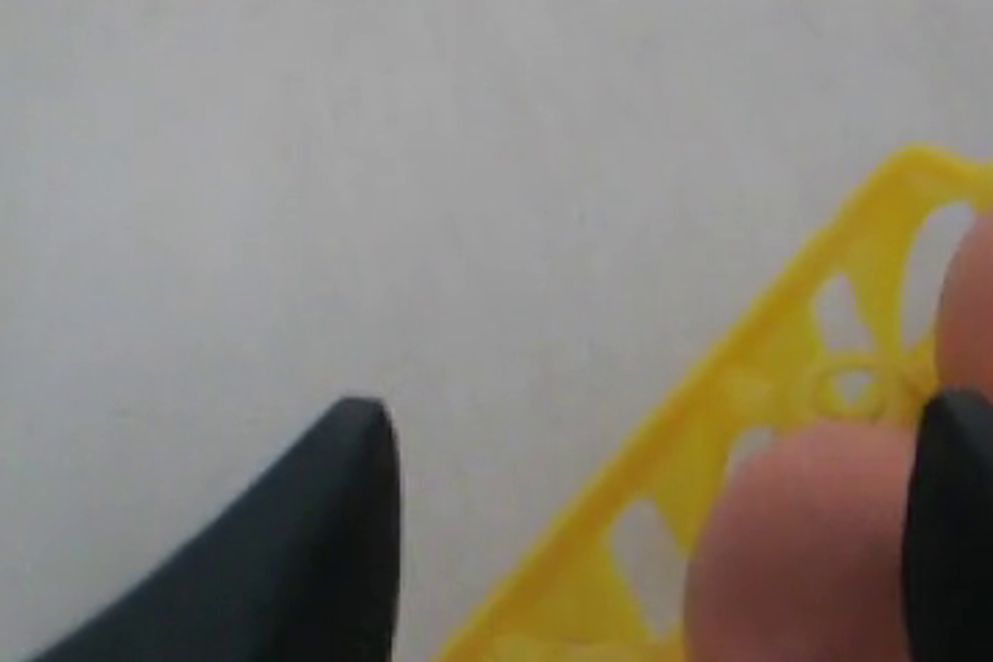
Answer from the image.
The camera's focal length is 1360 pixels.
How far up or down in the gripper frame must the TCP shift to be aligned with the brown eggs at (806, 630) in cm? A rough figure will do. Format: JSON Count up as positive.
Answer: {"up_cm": -2}
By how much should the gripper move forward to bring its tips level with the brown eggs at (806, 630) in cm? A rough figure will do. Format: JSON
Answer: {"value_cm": 1}
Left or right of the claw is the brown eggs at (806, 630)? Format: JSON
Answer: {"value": "right"}
